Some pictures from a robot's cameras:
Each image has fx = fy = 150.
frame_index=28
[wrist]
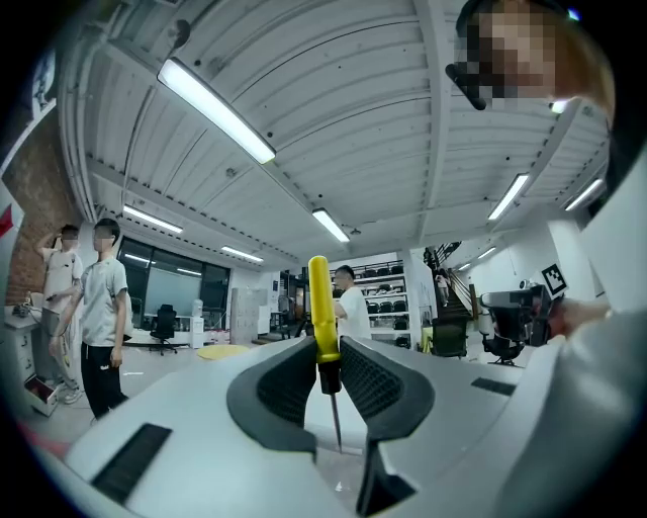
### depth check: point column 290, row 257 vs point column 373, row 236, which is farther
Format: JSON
{"value": "point column 290, row 257"}

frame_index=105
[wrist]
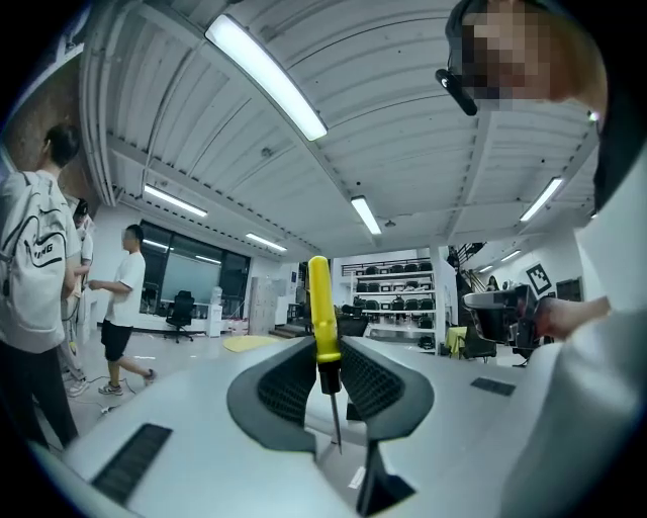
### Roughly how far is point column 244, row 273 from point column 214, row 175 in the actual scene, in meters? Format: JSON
{"value_m": 3.68}

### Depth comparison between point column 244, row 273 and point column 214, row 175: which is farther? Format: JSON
{"value": "point column 244, row 273"}

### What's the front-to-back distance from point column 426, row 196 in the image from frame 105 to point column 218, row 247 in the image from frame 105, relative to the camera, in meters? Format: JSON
{"value_m": 1.99}

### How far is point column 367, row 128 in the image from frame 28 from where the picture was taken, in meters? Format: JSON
{"value_m": 1.28}

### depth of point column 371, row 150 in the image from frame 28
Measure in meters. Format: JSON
{"value_m": 1.54}

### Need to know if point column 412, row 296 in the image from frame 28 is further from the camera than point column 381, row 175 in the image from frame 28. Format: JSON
{"value": true}

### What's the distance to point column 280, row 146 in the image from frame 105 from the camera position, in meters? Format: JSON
{"value_m": 1.57}

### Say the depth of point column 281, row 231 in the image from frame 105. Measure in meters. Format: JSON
{"value_m": 3.75}

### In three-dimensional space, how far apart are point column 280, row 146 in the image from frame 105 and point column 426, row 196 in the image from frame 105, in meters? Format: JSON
{"value_m": 2.39}

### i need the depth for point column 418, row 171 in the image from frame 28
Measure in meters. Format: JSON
{"value_m": 1.77}

